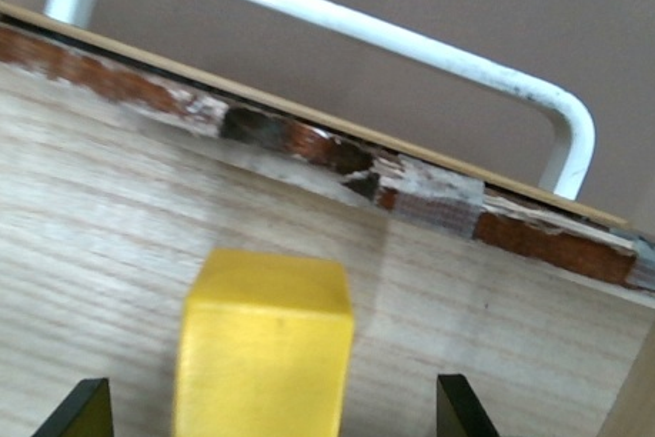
how much left or right till im lined up with the handle at (323,17)
Use mm. Digits only. Use signs: + is left.
-14

I need the distance from the fingertips to the yellow block at (263,356). Use mm. Digits only.
15

In the gripper's camera frame: up or down to point at the handle at (323,17)?
up

